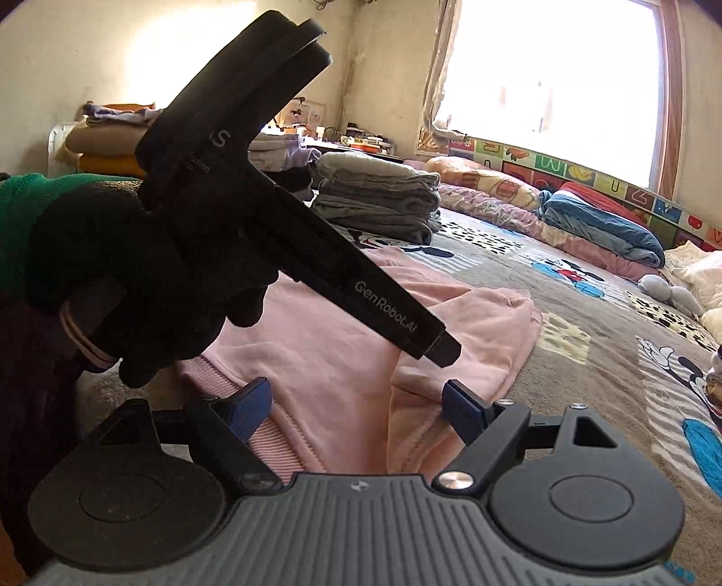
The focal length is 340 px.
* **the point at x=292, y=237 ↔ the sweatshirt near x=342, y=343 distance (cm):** 13.4
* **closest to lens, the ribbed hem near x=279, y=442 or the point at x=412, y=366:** ribbed hem near x=279, y=442
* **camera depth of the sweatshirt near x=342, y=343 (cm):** 25.1
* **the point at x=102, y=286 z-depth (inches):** 4.5
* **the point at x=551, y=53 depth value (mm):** 1280
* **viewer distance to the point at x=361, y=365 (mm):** 229
